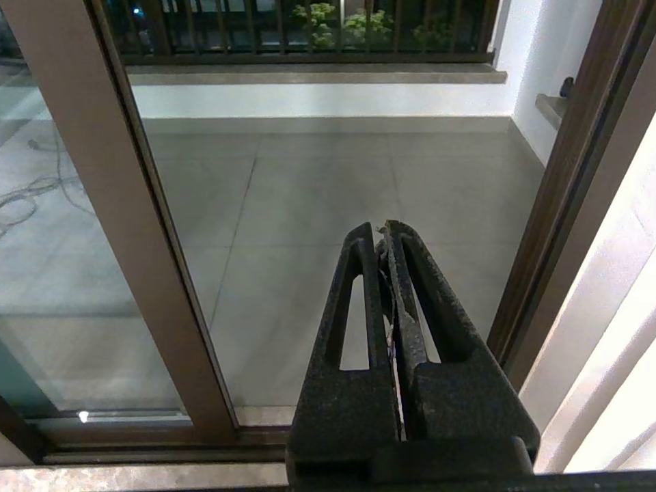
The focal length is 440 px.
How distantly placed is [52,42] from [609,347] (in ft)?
2.213

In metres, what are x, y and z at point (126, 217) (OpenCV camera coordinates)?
(-0.259, -0.036, 0.573)

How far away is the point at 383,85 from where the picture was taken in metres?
1.882

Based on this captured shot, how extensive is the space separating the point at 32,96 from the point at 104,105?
0.073 meters

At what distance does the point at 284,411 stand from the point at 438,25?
1.625 meters

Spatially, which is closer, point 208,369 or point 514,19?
point 208,369

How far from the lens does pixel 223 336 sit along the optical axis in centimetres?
121.8

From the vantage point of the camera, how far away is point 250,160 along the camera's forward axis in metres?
1.783

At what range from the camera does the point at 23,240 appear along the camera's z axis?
0.620m

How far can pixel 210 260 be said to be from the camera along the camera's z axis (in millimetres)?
1415

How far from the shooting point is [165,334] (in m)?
0.739

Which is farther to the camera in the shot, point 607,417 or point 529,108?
point 529,108

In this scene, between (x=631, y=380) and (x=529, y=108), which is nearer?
(x=631, y=380)

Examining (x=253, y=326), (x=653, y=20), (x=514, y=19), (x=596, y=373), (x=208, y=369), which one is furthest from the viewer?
(x=514, y=19)

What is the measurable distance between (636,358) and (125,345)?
77.4 cm

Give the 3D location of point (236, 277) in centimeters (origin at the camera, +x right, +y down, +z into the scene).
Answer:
(-28.1, 9.7, 136.2)

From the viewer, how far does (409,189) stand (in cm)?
163.2

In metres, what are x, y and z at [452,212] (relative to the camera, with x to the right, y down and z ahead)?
(0.440, -0.120, 1.541)

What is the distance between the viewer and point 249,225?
1519mm

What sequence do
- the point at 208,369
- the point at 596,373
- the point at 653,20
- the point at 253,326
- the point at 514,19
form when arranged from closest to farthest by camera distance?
the point at 653,20 < the point at 596,373 < the point at 208,369 < the point at 253,326 < the point at 514,19

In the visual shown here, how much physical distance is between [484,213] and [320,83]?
89.9 cm

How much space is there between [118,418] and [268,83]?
56.07 inches

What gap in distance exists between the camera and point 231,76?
187.4 cm
